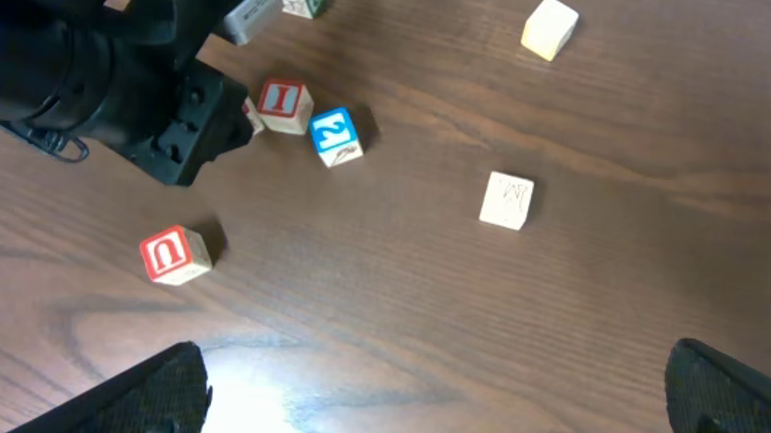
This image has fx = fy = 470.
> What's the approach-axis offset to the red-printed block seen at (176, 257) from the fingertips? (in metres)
0.202 m
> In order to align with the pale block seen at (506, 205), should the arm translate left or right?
right
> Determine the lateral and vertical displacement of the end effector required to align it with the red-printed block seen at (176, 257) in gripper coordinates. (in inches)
left 6.8 in, then down 3.7 in
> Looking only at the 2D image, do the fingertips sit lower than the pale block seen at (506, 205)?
yes
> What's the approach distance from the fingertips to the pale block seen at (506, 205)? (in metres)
0.223 m
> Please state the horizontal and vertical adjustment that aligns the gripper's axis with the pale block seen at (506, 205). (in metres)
right 0.052 m, then down 0.064 m
